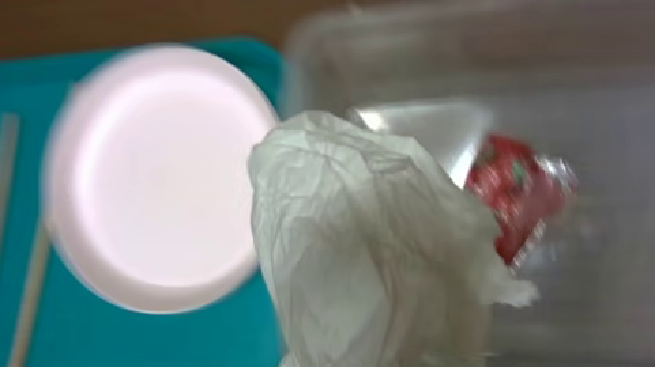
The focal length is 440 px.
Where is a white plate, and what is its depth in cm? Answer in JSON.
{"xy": [165, 120], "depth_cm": 31.6}
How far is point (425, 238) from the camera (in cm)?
10.1
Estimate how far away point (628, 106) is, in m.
0.254
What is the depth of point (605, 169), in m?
0.257
